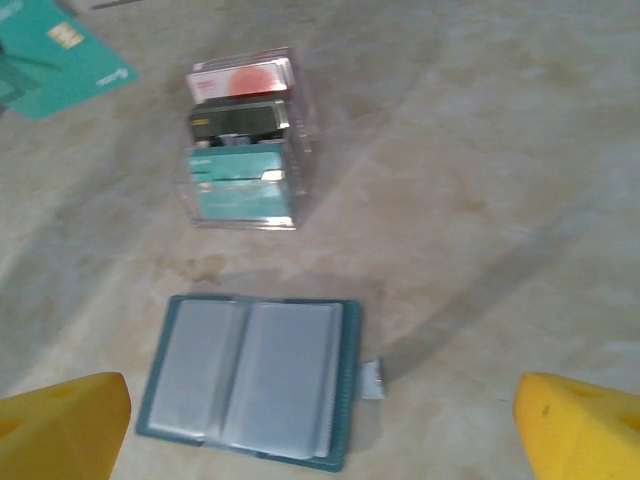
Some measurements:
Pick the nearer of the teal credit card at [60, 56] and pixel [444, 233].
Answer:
teal credit card at [60, 56]
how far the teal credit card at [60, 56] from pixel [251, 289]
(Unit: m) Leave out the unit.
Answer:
0.192
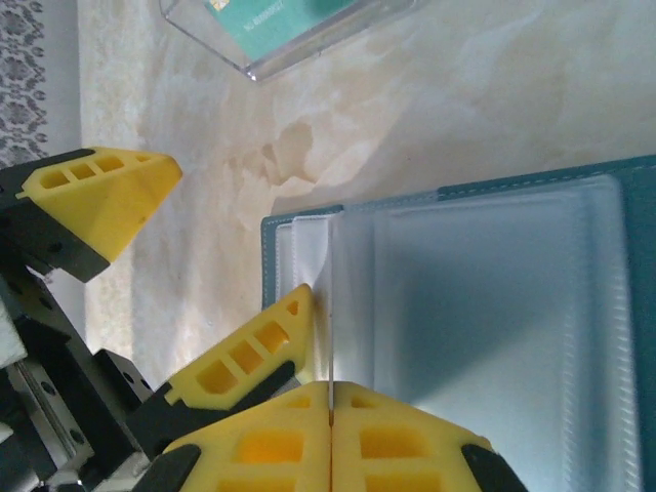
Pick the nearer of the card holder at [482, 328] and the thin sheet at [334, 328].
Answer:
card holder
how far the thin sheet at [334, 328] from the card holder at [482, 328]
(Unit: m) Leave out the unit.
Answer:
0.061
